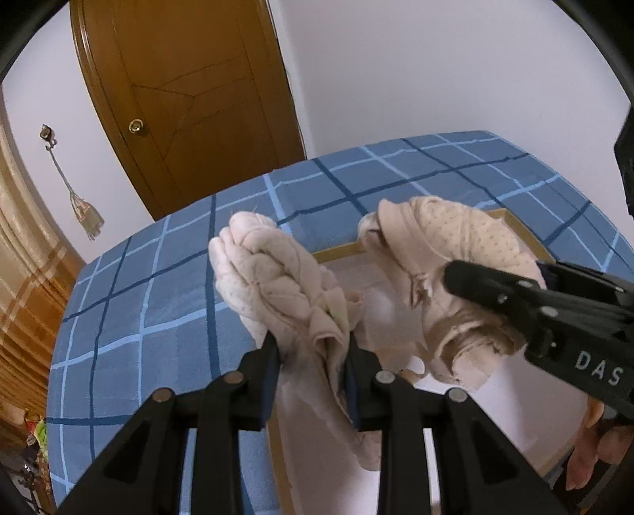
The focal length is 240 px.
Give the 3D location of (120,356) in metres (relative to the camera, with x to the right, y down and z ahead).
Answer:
(-0.239, 0.108, 0.222)

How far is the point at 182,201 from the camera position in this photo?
40.68 inches

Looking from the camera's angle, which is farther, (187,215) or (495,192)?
(187,215)

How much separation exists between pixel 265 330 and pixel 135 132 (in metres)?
1.118

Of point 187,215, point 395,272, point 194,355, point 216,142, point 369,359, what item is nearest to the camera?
point 369,359

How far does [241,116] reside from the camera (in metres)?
0.973

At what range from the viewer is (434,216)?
4.83 inches

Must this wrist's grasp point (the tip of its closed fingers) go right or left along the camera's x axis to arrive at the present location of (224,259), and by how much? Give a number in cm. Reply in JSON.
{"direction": "left", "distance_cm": 4.6}

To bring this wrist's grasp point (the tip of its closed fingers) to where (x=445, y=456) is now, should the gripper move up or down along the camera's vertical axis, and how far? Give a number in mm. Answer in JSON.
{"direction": "down", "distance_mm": 21}

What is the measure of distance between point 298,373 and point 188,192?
3.852 ft

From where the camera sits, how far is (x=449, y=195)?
0.999 ft

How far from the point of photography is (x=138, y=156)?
769 mm

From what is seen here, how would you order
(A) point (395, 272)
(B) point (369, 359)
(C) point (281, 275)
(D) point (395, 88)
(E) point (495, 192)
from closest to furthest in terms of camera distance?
1. (B) point (369, 359)
2. (C) point (281, 275)
3. (A) point (395, 272)
4. (E) point (495, 192)
5. (D) point (395, 88)

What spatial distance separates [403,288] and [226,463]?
0.133 metres

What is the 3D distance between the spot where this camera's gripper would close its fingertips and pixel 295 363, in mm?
31

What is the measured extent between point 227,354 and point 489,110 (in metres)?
0.838

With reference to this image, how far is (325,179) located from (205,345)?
310mm

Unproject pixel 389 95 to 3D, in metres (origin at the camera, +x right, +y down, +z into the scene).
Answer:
(0.301, -0.672, 0.717)

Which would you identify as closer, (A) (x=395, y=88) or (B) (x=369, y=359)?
(B) (x=369, y=359)

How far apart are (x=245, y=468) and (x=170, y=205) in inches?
45.76

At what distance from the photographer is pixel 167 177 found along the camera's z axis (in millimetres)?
917

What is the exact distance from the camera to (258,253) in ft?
0.399

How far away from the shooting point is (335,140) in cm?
114.9

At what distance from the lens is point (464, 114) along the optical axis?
1.726 feet

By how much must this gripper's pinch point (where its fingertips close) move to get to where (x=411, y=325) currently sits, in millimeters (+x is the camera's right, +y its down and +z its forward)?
(87, 12, 61)

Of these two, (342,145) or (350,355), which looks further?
(342,145)

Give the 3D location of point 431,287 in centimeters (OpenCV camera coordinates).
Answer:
(6.8, 1.0, 12.5)
